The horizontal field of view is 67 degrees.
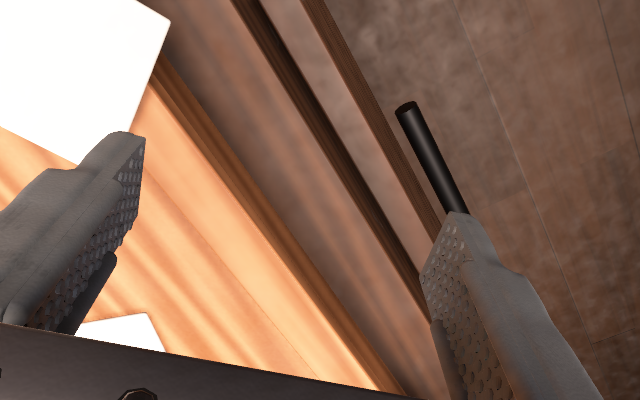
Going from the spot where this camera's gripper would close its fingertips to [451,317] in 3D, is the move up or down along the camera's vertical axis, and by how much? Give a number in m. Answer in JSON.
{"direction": "down", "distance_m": 0.029}

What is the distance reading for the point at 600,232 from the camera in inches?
45.56

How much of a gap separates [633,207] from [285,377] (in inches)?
50.86

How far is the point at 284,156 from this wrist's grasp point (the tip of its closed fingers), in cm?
16.2

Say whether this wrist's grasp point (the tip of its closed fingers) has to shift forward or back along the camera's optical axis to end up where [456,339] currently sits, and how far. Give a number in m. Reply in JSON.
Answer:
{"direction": "back", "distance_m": 0.024}

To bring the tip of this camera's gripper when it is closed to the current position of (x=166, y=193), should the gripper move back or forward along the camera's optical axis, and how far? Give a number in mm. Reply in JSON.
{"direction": "forward", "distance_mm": 93}

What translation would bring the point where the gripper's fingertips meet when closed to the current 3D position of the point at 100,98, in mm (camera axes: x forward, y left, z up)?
(65, 91, 50)

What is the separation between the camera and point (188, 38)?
27.5 cm

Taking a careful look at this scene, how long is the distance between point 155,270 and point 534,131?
3.126 ft

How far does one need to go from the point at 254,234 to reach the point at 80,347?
19.8 cm

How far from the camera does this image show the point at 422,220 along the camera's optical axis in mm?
403

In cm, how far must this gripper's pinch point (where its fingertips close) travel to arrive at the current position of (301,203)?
17.5

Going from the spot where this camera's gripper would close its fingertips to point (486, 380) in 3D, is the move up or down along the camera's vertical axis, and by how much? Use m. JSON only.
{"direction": "down", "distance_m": 0.038}

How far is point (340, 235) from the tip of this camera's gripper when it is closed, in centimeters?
19.0

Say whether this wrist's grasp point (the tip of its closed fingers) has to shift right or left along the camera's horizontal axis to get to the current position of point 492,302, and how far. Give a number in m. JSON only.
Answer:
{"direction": "right", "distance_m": 0.050}

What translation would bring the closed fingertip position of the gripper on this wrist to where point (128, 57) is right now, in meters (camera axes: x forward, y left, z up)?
(0.053, 0.074, 0.065)

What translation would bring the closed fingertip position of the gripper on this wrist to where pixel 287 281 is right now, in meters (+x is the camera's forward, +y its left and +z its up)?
(0.121, 0.010, -0.043)

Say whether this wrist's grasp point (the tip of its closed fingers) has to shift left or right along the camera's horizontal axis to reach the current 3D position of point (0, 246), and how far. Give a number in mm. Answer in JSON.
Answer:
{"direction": "left", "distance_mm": 48}

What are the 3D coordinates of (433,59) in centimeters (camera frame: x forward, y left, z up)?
(95.3, -22.6, 27.9)

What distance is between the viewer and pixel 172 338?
305 millimetres
